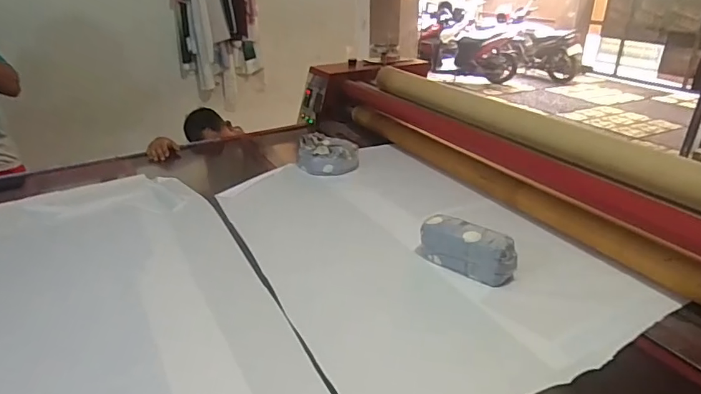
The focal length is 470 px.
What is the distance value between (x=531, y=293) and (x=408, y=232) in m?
0.394

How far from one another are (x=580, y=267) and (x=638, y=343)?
10.58 inches

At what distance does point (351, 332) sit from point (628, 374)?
2.398 feet

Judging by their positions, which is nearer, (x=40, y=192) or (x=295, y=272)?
(x=295, y=272)

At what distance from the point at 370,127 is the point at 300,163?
23.67 inches

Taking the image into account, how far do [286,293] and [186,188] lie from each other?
753 millimetres

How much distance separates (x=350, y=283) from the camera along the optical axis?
1.239 meters

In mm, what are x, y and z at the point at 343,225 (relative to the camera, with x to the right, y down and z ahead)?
(-21, 90, 1478)

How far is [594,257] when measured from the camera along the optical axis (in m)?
1.288

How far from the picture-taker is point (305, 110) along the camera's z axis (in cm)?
263.0

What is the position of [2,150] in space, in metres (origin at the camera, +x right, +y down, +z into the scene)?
(-1.580, -0.211, 2.121)

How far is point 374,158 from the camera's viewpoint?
75.16 inches

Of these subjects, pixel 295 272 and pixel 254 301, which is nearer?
pixel 254 301

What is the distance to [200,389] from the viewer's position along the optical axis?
86.5cm

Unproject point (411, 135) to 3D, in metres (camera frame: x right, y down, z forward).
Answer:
(0.279, -0.282, 2.143)

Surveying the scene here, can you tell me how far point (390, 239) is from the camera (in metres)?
1.373

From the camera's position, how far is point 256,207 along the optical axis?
1.577 meters

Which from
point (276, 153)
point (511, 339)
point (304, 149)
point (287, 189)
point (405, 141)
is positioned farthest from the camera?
point (276, 153)

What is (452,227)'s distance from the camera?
120.5cm

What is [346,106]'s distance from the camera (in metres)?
2.395

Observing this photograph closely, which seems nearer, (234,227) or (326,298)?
(326,298)

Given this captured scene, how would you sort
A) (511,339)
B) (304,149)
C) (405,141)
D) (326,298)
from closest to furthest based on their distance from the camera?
(511,339) → (326,298) → (304,149) → (405,141)

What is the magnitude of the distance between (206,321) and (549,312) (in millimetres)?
781
